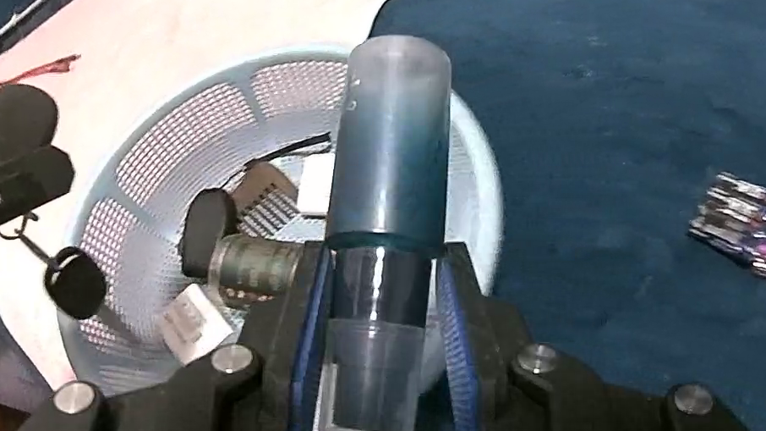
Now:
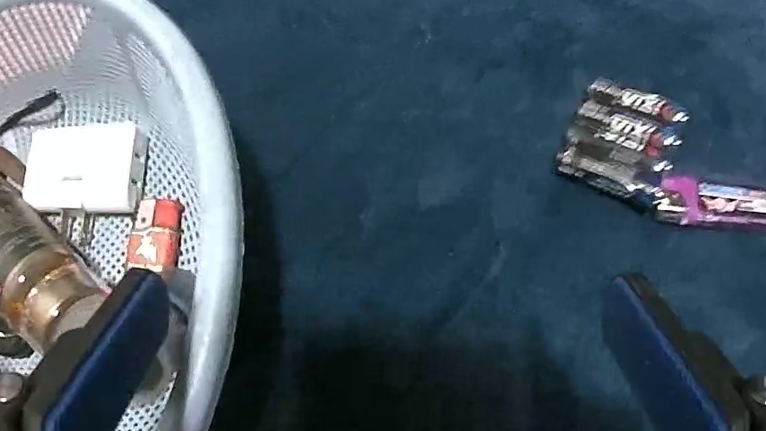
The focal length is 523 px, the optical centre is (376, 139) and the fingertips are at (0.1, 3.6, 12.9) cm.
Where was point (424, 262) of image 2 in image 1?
[593, 283]
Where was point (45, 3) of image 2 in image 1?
[341, 63]
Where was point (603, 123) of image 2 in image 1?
[723, 202]
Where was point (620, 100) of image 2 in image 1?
[737, 187]
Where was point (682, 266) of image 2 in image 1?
out of view
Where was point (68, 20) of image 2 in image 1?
[350, 80]
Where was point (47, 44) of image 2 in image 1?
[332, 95]
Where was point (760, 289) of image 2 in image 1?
out of view
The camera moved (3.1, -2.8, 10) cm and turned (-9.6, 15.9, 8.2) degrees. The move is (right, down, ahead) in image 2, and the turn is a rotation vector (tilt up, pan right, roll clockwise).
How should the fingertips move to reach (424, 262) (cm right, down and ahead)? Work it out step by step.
Match in image 1: (593, 283)
Lens distortion: too large to triangulate
Depth ≈ 20.0 cm
Right of the camera = (x - centre x) × depth / focal length = (424 - 376) × 20.0 / 523 = 1.8 cm
Down from the camera = (y - centre y) × depth / focal length = (262 - 139) × 20.0 / 523 = 4.7 cm
Offset = (right, down, depth) - fingertips = (1.8, 4.7, 20.0) - (0.1, 3.6, 12.9) = (1.7, 1.1, 7.1) cm
Would closing now pinch that exact spot? no
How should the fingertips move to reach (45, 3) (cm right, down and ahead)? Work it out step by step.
Match in image 1: (341, 63)
Lens distortion: too large to triangulate
Depth ≈ 19.7 cm
Right of the camera ≈ -15.1 cm
Down from the camera ≈ -6.2 cm
Offset = (right, down, depth) - fingertips = (-15.1, -6.2, 19.7) - (0.1, 3.6, 12.9) = (-15.2, -9.8, 6.8) cm
Would closing now pinch that exact spot? no
